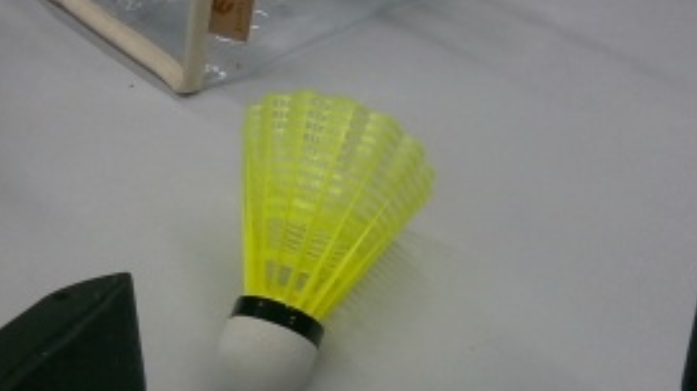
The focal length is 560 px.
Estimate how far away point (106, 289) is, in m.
0.08
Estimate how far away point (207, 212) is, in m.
0.21
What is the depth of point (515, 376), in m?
0.17
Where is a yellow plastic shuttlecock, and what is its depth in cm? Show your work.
Position in the image: (335, 168)
Opposite edges: (315, 359), (344, 98)
Span in pixels = sqrt((344 - 315)^2 + (359 - 98)^2) = 263 px
Real span ≈ 7.2 cm
Depth = focal length * real span / span in pixels = 560 * 7.2 / 263 = 15.3 cm
